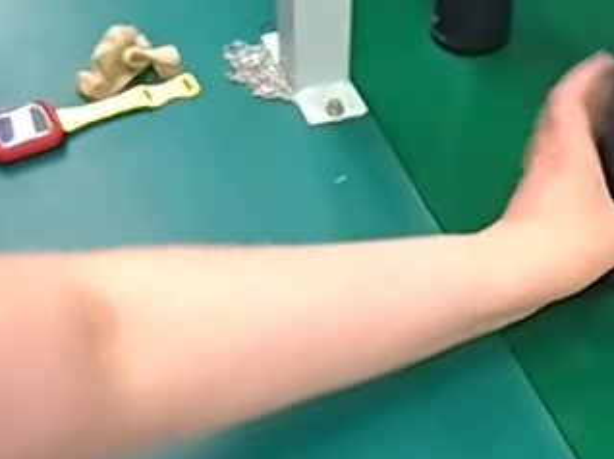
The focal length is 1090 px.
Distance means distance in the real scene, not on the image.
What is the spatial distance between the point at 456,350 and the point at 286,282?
118mm

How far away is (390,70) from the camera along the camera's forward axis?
2.483ft

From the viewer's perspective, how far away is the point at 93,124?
0.677 metres

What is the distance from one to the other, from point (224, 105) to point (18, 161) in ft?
0.448

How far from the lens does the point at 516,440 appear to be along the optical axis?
0.516 meters

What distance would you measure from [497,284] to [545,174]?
71 mm

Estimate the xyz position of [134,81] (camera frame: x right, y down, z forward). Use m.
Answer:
(-0.112, -0.095, 0.698)

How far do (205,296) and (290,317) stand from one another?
0.042 m

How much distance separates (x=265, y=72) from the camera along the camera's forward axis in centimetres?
70.7

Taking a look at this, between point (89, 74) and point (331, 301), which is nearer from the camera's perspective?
point (331, 301)

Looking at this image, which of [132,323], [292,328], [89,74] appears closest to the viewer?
[132,323]

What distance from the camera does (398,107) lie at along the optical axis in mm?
762

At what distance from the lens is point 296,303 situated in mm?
468

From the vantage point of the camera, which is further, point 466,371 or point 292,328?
point 466,371

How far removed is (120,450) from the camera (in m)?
0.444

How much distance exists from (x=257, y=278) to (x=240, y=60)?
0.941 ft

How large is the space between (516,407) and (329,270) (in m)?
0.118

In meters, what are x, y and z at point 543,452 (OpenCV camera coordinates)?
(0.110, 0.104, 0.511)

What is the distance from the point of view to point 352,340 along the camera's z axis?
1.598ft

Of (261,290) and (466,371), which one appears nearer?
(261,290)

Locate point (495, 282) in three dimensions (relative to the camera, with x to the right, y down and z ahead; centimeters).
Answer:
(8.8, 2.5, 51.3)

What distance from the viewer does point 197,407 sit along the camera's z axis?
17.88 inches

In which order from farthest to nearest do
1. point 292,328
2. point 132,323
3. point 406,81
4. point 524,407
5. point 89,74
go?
point 406,81 > point 89,74 > point 524,407 > point 292,328 > point 132,323
